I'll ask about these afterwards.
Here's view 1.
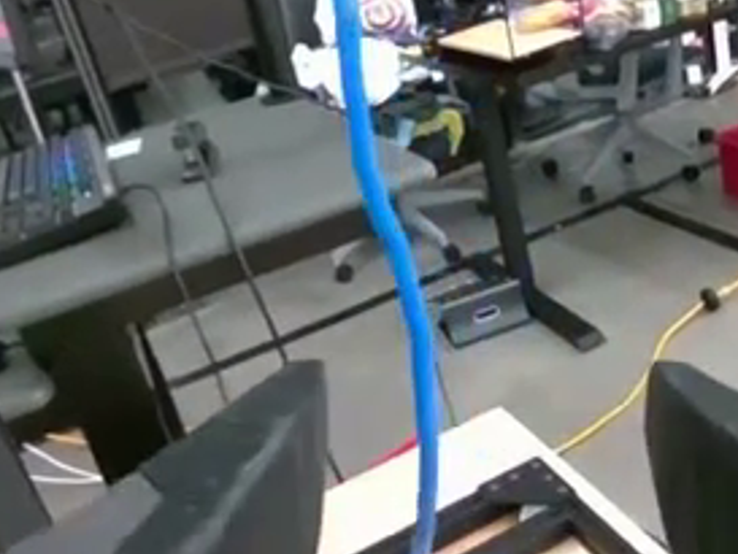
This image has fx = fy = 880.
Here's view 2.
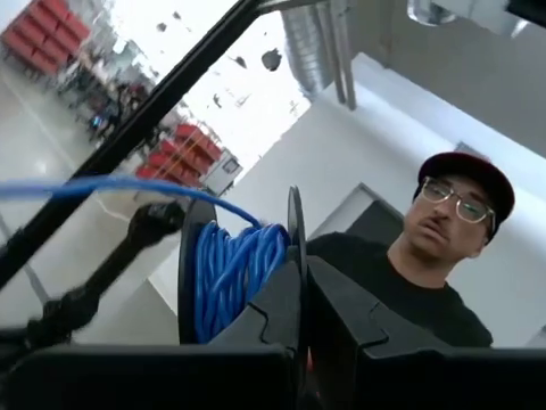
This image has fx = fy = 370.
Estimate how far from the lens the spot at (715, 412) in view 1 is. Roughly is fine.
The distance between the lens and the spot at (715, 412) in view 1 is 0.1 m.
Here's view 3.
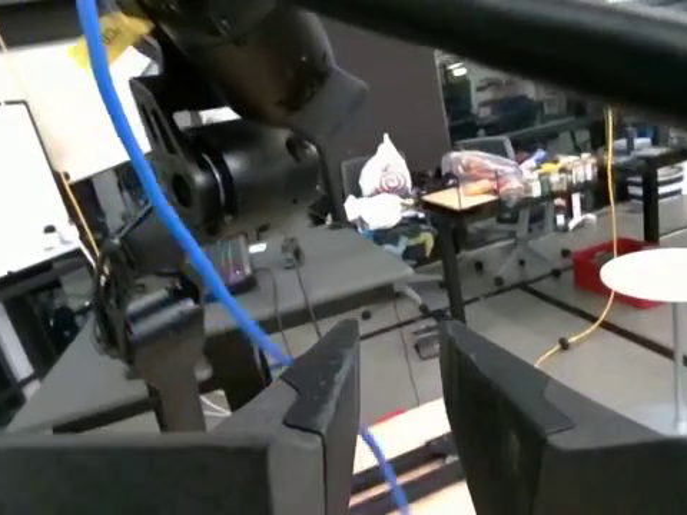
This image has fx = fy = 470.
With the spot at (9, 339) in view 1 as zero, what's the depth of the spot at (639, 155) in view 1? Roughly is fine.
The distance from the camera to the spot at (639, 155) in view 1 exceeds that to the spot at (9, 339) in view 1 by 2.5 m.
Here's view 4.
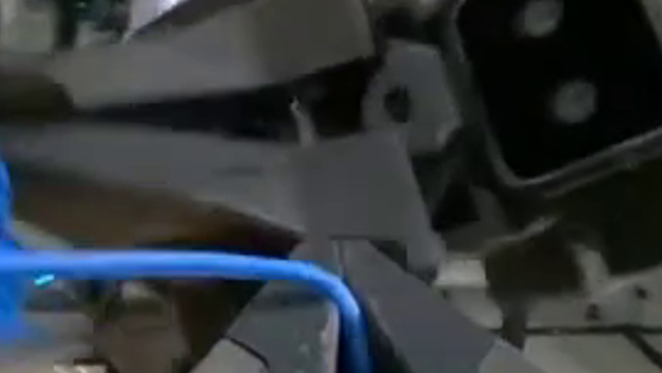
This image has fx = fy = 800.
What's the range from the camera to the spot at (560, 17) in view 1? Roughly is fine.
The range from the camera to the spot at (560, 17) in view 1 is 2.1 m.
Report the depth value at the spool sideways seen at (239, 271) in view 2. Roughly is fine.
The spool sideways seen at (239, 271) in view 2 appears at a camera distance of 0.1 m.
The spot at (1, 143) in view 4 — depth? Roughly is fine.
The spot at (1, 143) in view 4 is at a depth of 0.1 m.
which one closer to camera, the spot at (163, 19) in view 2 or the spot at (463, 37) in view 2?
From the camera's viewpoint, the closer of the spot at (163, 19) in view 2 and the spot at (463, 37) in view 2 is the spot at (463, 37) in view 2.
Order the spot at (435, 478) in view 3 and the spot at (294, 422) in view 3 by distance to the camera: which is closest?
In the depth comparison of the spot at (435, 478) in view 3 and the spot at (294, 422) in view 3, the closer one is the spot at (294, 422) in view 3.
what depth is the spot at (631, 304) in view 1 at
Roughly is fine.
Measured from the camera, the spot at (631, 304) in view 1 is 2.5 m away.
